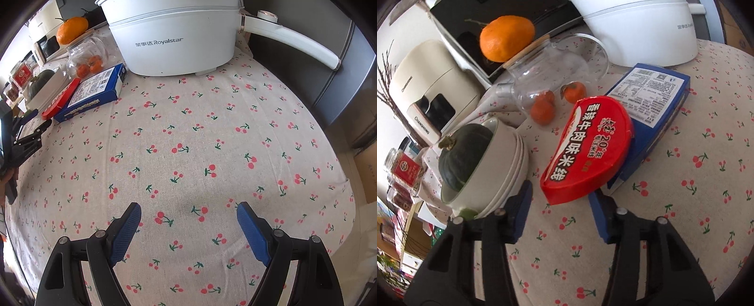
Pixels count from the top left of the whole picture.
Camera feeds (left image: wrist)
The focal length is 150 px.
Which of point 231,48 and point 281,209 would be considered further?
point 231,48

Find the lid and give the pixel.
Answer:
(62, 98)

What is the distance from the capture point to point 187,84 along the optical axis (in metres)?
0.194

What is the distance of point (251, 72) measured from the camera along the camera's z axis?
7.95 inches

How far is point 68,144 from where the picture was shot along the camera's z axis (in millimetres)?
178

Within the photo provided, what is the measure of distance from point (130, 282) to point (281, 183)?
189mm

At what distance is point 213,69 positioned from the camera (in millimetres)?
200

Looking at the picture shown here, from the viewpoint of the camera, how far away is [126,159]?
0.513ft

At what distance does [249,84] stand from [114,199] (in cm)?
24.3

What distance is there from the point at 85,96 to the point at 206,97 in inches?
7.95

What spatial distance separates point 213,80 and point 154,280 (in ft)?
0.882

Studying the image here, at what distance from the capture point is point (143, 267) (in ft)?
0.362

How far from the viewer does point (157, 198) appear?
0.448 feet

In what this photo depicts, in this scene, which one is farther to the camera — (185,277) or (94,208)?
(94,208)

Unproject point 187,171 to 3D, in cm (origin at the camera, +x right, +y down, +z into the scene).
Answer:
(-0.2, 0.6, 14.4)

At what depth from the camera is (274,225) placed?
11.4 centimetres

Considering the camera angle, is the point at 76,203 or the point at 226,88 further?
the point at 226,88

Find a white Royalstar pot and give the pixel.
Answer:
(174,37)

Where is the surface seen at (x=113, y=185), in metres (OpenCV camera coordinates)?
(-0.085, 0.022, 0.145)
